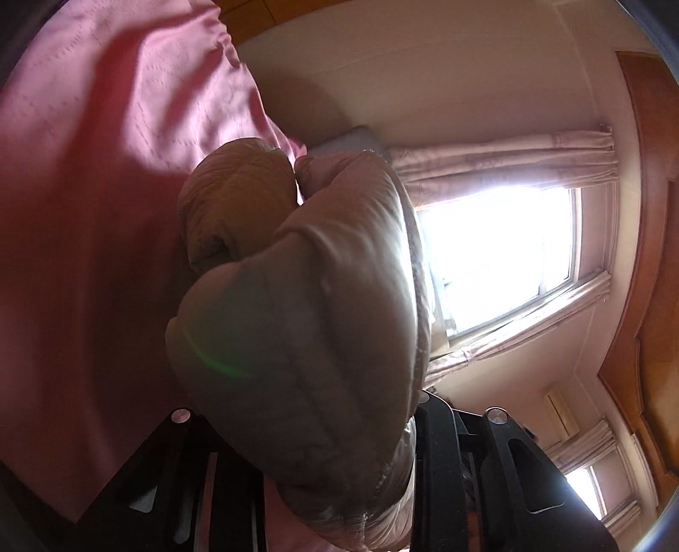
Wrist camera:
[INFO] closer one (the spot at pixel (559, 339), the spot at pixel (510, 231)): The spot at pixel (510, 231)
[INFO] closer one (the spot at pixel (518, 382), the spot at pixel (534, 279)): The spot at pixel (534, 279)
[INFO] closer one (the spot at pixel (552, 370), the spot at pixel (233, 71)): The spot at pixel (233, 71)
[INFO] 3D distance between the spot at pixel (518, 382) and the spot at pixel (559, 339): 2.2 ft
